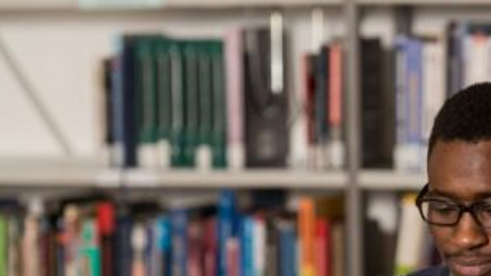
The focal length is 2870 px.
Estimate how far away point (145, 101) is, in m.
5.38
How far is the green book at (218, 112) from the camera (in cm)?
533.6
